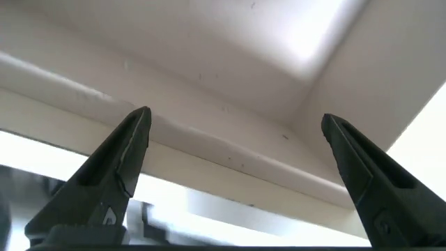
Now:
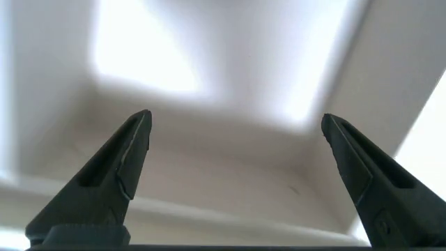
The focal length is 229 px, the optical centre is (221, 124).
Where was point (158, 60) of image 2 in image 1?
out of view
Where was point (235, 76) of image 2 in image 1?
[212, 37]
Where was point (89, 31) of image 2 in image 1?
out of view
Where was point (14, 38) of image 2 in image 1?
out of view
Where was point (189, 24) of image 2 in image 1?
out of view
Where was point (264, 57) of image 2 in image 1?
[250, 22]
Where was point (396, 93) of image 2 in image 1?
[392, 96]
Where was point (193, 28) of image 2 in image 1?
out of view
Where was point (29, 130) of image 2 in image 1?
out of view
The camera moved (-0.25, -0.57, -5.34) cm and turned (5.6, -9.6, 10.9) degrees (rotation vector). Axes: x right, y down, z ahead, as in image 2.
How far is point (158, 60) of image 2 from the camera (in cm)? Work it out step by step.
In image 1: out of view, so can't triangulate
Depth by eye ~ 29.9 cm
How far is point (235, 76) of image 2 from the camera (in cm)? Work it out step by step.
In image 1: (212, 37)
Lens distortion: small
Without the rotation = (212, 37) rotated by (-5.6, 9.6, -10.9) degrees = (236, 61)
Parallax in y = 61 - 76 = -15 px
Pixels from centre = 61 - 124 = -63 px
Depth = (focal length * move down - pixels from centre * move ahead) / parallax = (229 * (-0.57) - (-63) * (-5.34)) / (-15) = (-130.53 - 336.42) / (-15) = -466.95 / (-15) = 31.1 cm
